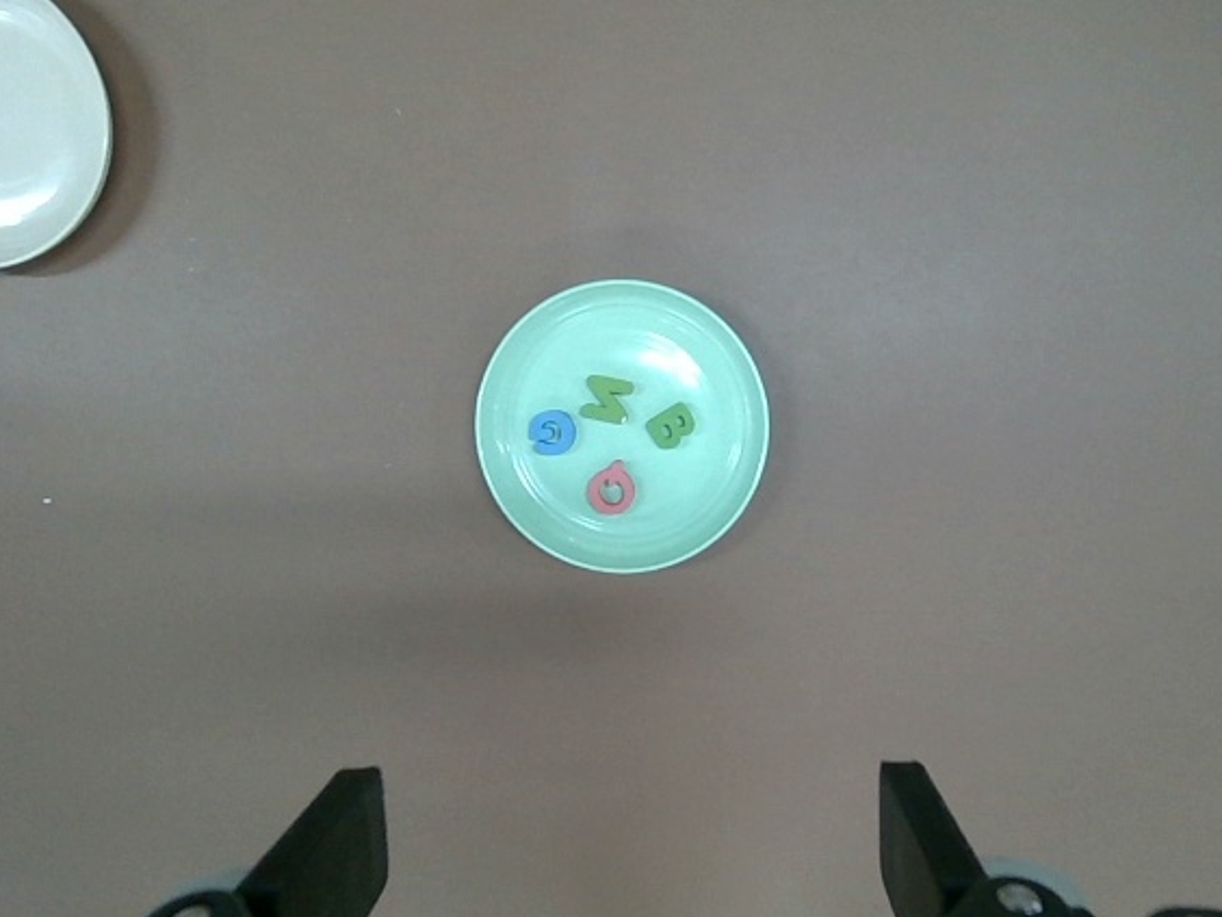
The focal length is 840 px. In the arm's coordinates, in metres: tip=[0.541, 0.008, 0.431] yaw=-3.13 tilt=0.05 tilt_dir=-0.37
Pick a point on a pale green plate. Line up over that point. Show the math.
Pale green plate: pixel (705, 504)
Spot straight below the gripper: (692, 498)
Error right in the image ≈ 0.009 m
Error up in the image ≈ -0.003 m
Image right, in the arm's axes = (cos(yaw), sin(yaw)) = (cos(-3.13), sin(-3.13)) = (-1.000, -0.012)
Image up, in the arm's axes = (-sin(yaw), cos(yaw)) = (0.012, -1.000)
Move = error right · image right + error up · image up = 0.009 · (-1.000, -0.012) + (-0.003) · (0.012, -1.000) = (-0.009, 0.003) m
Goal = tip + move = (0.541, 0.008) + (-0.009, 0.003) = (0.532, 0.011) m
Distance to move = √((-0.009)² + 0.003²) = 0.009 m
Already lined up (within 0.02 m)? 0.009 < 0.02, so yes
